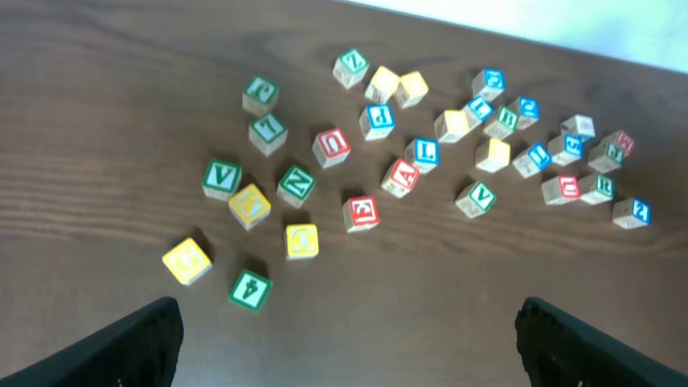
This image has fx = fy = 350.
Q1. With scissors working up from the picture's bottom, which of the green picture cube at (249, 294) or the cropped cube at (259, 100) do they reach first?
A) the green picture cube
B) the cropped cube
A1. A

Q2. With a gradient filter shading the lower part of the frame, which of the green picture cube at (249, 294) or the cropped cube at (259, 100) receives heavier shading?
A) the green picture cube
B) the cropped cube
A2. A

